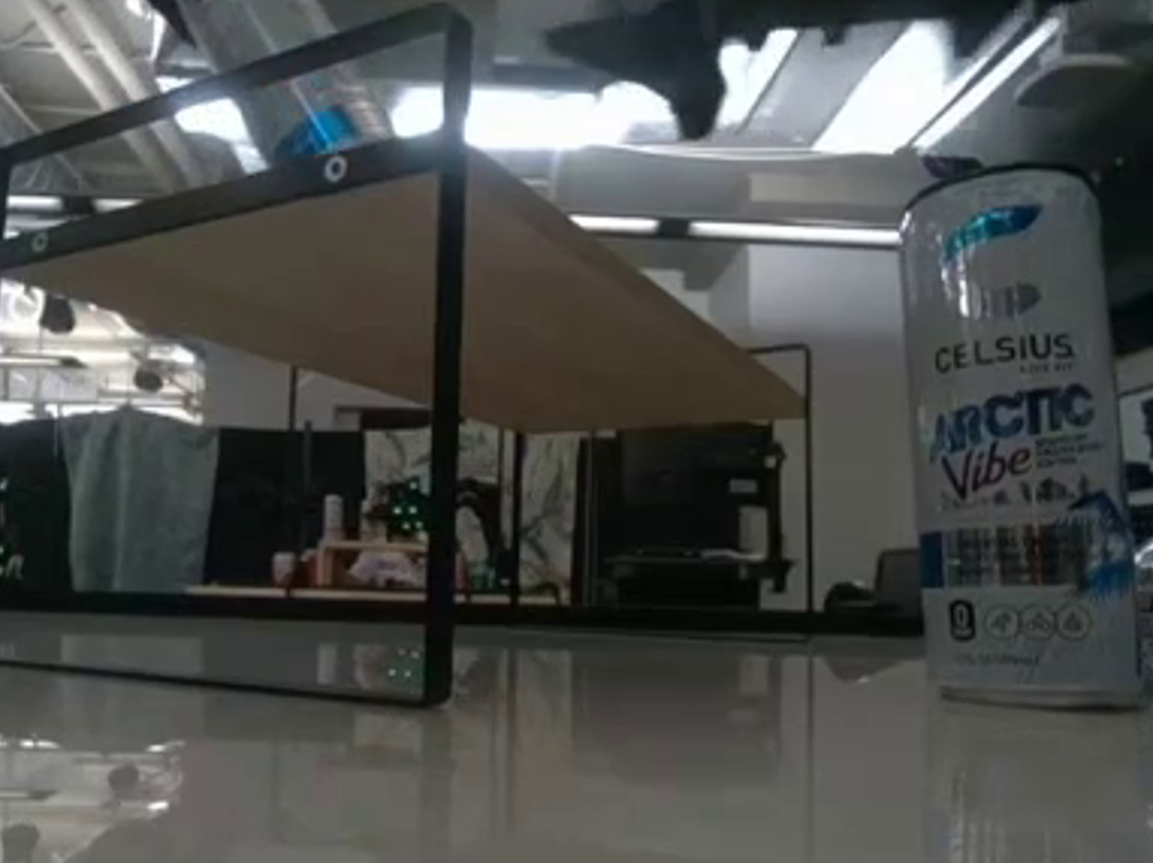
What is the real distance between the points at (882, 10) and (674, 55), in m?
0.100
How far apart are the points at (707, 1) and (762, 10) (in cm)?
3.3
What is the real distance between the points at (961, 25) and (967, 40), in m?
0.009
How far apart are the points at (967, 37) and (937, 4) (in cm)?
2.3
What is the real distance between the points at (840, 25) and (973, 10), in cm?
6.3
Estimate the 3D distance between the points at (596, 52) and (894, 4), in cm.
14.3
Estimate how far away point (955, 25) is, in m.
0.490
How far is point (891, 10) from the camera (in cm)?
47.5
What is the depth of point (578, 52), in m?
0.497
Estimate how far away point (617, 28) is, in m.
0.506
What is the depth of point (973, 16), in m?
0.475
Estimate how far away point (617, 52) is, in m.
0.498
